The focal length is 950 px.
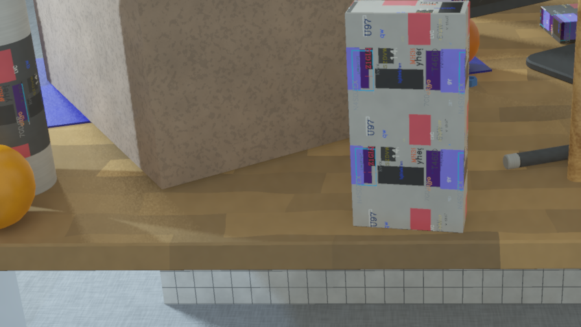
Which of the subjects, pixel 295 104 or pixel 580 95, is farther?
pixel 295 104

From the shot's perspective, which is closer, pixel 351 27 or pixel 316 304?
pixel 351 27

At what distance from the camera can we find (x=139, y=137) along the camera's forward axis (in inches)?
36.35

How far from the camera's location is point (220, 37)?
875mm

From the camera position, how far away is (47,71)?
120.9 cm

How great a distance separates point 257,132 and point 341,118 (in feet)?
0.316

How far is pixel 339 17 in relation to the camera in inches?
36.64

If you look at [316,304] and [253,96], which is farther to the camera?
[316,304]

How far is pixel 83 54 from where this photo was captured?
3.384 feet

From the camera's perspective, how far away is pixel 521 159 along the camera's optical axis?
892 millimetres

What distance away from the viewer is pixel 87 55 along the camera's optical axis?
101.9cm

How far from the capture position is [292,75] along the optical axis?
36.48 inches

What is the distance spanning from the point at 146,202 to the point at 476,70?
47.4 cm

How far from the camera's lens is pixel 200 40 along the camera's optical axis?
0.867m

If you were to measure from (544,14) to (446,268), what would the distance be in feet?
2.012

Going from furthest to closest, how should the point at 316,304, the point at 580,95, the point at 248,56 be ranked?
the point at 316,304 > the point at 248,56 > the point at 580,95

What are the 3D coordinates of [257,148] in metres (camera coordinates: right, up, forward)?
(-0.032, 0.015, 0.935)

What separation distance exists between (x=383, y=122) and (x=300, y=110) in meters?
0.191

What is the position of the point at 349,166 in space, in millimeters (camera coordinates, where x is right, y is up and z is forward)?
(58, -3, 927)

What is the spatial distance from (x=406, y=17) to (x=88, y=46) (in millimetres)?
410

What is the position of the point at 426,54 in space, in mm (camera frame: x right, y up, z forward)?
(105, 84, 734)

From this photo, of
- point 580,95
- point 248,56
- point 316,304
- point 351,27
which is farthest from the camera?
point 316,304

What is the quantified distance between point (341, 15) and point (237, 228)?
246mm
